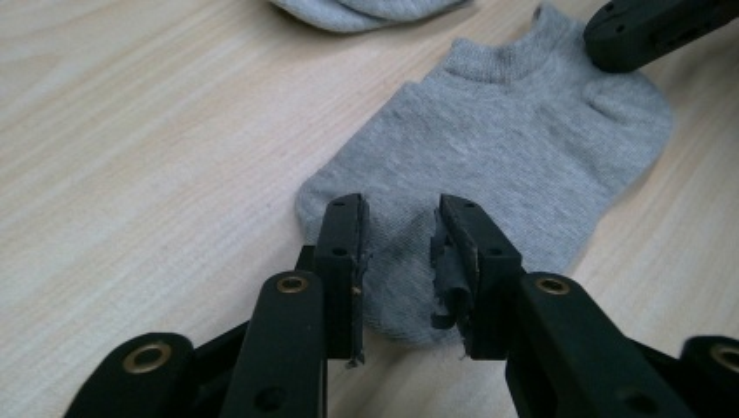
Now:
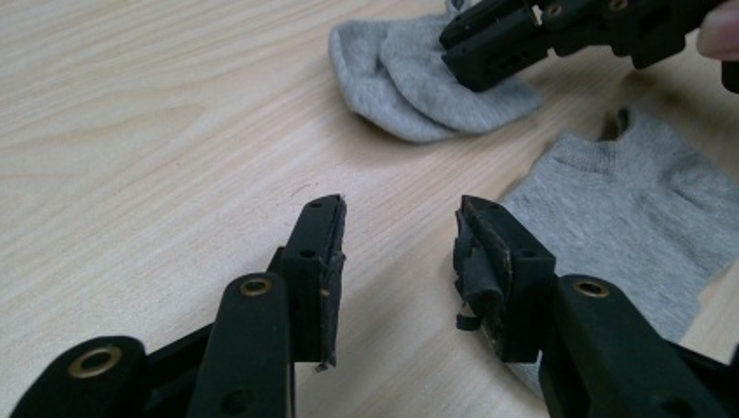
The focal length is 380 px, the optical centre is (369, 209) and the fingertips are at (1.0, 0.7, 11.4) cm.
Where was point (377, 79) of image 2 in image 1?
out of view
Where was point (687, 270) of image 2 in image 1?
[588, 189]
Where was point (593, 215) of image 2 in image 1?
[480, 128]
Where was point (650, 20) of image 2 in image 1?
out of view
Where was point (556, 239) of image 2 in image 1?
[434, 158]
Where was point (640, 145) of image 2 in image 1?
[548, 50]
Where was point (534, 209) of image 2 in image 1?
[407, 126]
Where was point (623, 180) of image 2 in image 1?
[522, 90]
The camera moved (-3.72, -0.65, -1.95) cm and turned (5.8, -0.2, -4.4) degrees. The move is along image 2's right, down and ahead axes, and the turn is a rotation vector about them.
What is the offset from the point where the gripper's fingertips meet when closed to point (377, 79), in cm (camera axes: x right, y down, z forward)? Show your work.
Match in image 1: out of view, so can't triangulate
Depth by eye ~ 17.3 cm
Right of the camera = (x - centre x) * depth / focal length = (377 - 369) * 17.3 / 380 = 0.4 cm
Down from the camera = (y - centre y) * depth / focal length = (79 - 209) * 17.3 / 380 = -5.9 cm
From the fingertips = (right, down, depth) - fingertips = (0.4, -5.9, 17.3) - (1.0, 0.7, 11.4) = (-0.6, -6.6, 5.9) cm
Would closing now pinch that exact spot? no
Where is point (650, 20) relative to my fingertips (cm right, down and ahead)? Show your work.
Match in image 1: out of view, so can't triangulate
Depth by eye ~ 14.8 cm
Right of the camera ~ 11.1 cm
Down from the camera ~ -7.5 cm
From the fingertips = (right, down, depth) - fingertips = (11.1, -7.5, 14.8) - (1.0, 0.7, 11.4) = (10.1, -8.2, 3.4) cm
Would closing now pinch that exact spot? no
